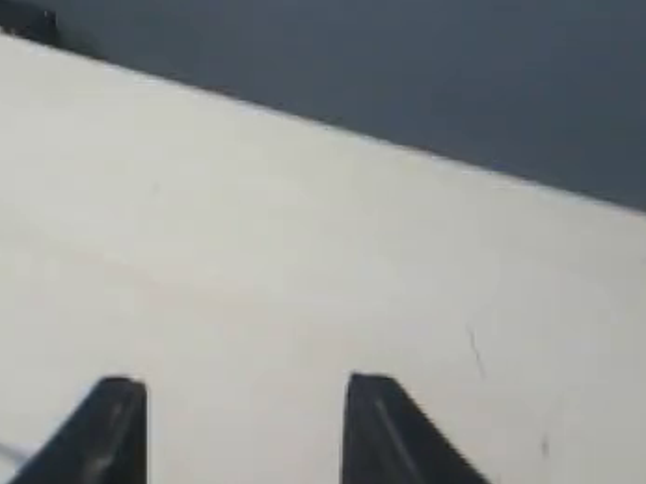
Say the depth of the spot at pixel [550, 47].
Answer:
81.2 centimeters or so.
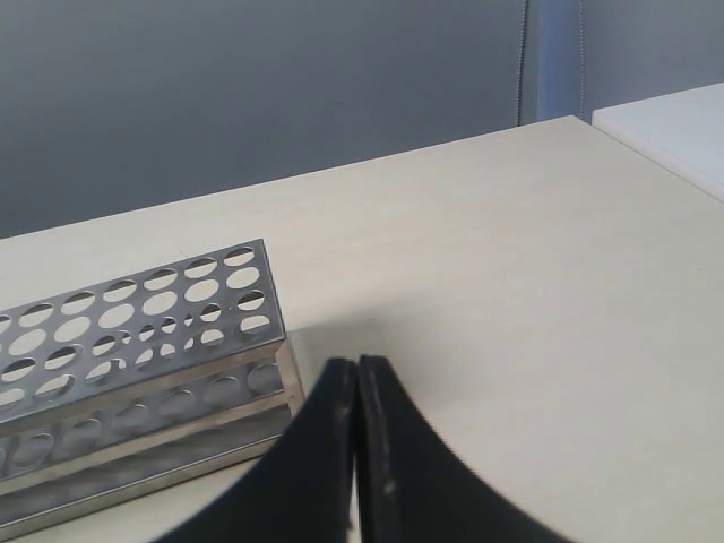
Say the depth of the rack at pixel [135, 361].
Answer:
30.0 centimeters or so.
